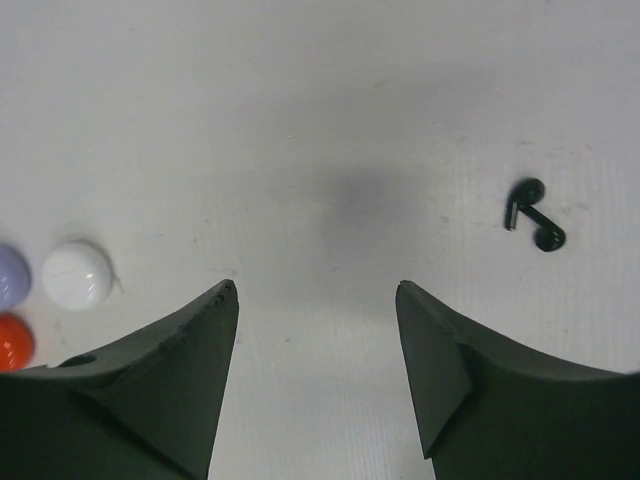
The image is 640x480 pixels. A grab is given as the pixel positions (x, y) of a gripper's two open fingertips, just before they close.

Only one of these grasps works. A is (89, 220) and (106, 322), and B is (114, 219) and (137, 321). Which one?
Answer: A

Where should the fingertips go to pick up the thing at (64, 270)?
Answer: [[65, 228], [102, 316]]

